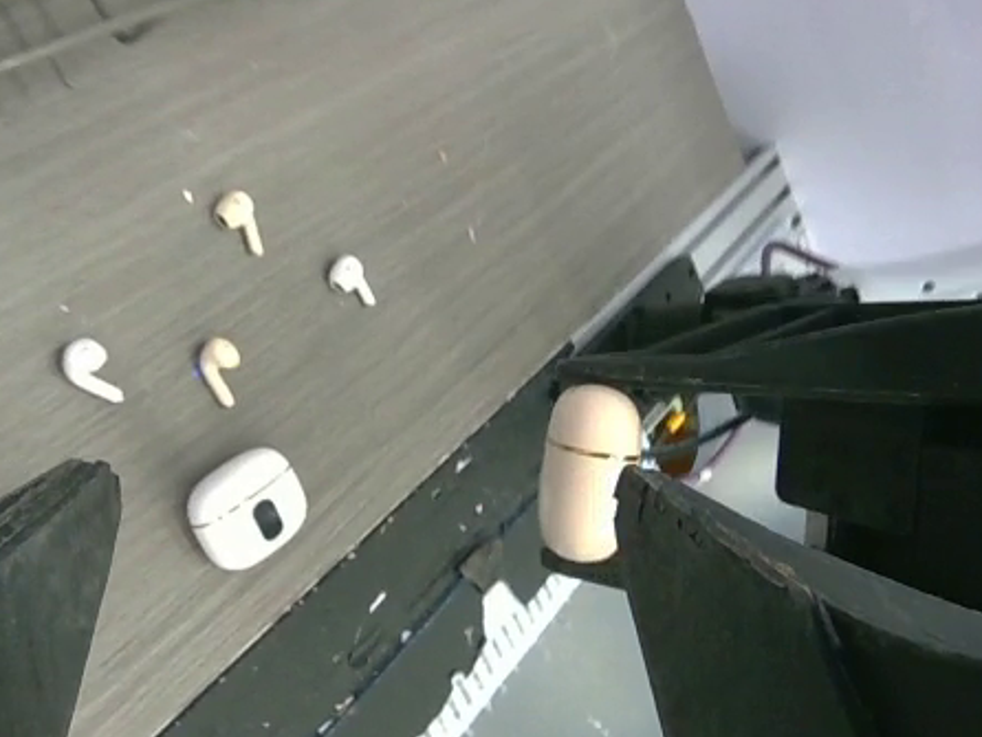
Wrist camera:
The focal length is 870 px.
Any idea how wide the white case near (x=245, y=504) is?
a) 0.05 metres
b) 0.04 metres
a)

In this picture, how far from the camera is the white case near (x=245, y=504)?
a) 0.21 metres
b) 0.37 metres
b)

